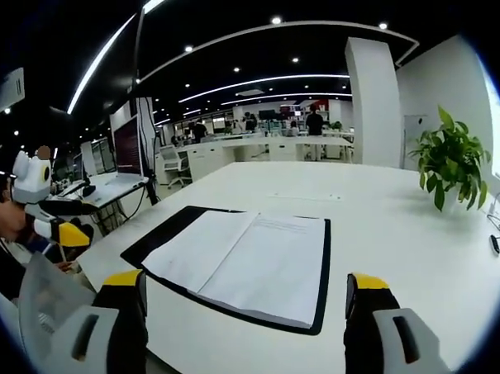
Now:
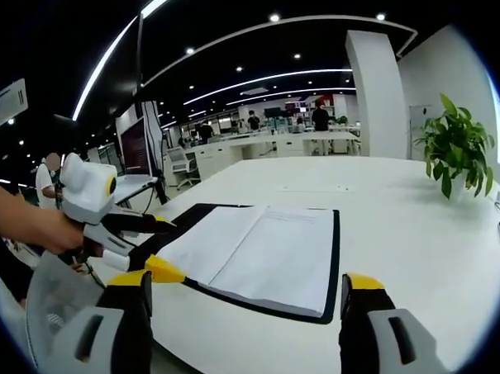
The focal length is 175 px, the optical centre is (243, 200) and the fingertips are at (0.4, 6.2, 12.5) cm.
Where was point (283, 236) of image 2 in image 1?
[274, 245]
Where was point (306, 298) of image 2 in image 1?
[295, 310]
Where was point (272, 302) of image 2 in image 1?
[261, 313]
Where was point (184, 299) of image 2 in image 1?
[174, 305]
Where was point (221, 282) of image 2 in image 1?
[210, 291]
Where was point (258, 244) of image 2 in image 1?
[248, 253]
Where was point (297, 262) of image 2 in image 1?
[287, 272]
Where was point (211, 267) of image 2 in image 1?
[200, 274]
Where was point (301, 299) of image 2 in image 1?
[291, 311]
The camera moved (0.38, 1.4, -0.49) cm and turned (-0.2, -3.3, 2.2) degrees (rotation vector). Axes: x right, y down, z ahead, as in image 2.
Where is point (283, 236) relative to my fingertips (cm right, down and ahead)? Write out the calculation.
Match in image 1: (274, 245)
Lens distortion: small
Without the rotation = (274, 245) rotated by (0.2, 3.3, -2.2) degrees = (286, 243)
Parallax in y = 243 − 236 = 7 px, too small to triangulate
Depth ≈ 35.4 cm
Right of the camera ≈ 8.5 cm
Down from the camera ≈ 7.5 cm
From the fingertips = (right, down, depth) − fingertips = (8.5, 7.5, 35.4) − (0.4, 6.2, 12.5) = (8.1, 1.3, 22.9) cm
Would closing now pinch that exact spot? no
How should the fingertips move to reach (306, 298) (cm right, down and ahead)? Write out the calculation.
Match in image 1: (295, 310)
Lens distortion: too large to triangulate
Depth ≈ 20.2 cm
Right of the camera ≈ 8.7 cm
Down from the camera ≈ 13.4 cm
From the fingertips = (right, down, depth) − fingertips = (8.7, 13.4, 20.2) − (0.4, 6.2, 12.5) = (8.3, 7.2, 7.7) cm
Would closing now pinch that exact spot? no
